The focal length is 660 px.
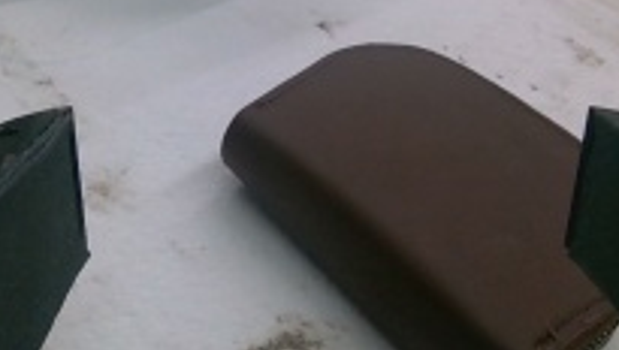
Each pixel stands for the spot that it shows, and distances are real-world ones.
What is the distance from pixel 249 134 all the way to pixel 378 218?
44mm

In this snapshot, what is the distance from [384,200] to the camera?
17.0 centimetres

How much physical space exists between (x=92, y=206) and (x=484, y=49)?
0.597ft

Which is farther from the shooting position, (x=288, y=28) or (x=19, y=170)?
(x=288, y=28)

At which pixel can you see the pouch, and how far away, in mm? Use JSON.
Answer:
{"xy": [430, 209], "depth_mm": 171}

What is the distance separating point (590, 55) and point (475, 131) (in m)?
0.131

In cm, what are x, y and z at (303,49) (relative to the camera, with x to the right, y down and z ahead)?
(-0.3, -5.0, 26.0)

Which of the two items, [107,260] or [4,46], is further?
[4,46]

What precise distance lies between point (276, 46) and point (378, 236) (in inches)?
4.72

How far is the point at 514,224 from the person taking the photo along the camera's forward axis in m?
0.172

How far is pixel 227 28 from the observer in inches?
10.34

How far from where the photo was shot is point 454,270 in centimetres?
15.8

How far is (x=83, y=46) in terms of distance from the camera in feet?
0.776

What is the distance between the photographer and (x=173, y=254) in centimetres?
17.8

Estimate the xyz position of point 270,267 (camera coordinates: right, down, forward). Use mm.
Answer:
(-11, 25, 181)

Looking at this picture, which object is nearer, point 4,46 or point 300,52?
point 4,46

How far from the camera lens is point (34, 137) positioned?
0.090 metres

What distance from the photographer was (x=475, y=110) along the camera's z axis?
8.07 inches
